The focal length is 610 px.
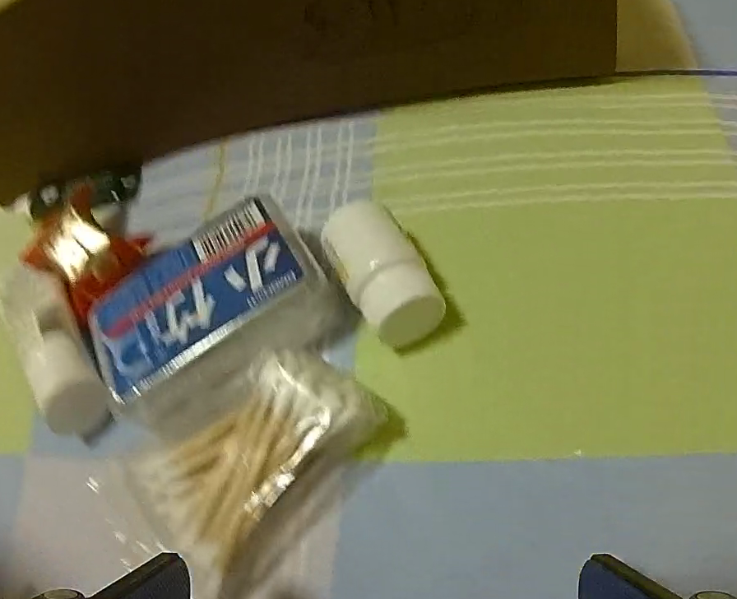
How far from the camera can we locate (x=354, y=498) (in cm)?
18.4

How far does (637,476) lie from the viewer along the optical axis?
0.534 ft

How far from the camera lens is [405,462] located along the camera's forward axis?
0.608ft

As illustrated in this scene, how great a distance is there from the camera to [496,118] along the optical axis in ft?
0.822

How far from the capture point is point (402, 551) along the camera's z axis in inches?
6.73

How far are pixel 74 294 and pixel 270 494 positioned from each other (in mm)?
140

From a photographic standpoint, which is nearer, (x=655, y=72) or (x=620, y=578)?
(x=620, y=578)

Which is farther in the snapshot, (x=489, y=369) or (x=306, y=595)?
(x=489, y=369)

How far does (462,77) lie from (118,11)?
145 millimetres

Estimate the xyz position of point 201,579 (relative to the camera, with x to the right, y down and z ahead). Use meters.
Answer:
(-0.053, 0.085, 0.171)

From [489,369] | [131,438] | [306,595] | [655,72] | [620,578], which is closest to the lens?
[620,578]

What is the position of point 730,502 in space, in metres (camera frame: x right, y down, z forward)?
(0.107, 0.055, 0.150)

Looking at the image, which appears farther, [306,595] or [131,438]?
[131,438]

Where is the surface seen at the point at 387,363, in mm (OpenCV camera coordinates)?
(6, 21, 205)

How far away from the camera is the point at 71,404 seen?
0.689ft

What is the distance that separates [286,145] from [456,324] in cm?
12.5

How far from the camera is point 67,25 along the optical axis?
21.7 centimetres

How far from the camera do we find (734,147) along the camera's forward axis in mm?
212

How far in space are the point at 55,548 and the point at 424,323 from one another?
0.544 feet

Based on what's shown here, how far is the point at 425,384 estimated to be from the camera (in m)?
0.197

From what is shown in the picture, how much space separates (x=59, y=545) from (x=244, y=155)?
7.43 inches

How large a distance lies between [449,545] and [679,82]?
21.6cm

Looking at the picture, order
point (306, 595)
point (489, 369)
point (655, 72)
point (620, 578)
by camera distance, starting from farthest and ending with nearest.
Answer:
point (655, 72)
point (489, 369)
point (306, 595)
point (620, 578)
